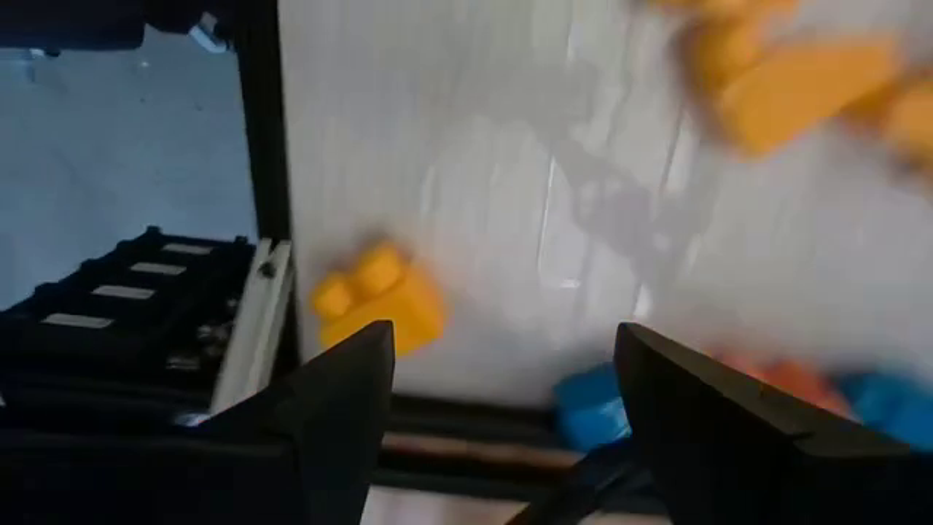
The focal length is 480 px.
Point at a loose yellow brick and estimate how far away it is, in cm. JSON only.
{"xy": [376, 298], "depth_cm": 25.7}
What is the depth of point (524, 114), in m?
0.239
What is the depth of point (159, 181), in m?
1.073
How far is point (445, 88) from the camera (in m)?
0.235
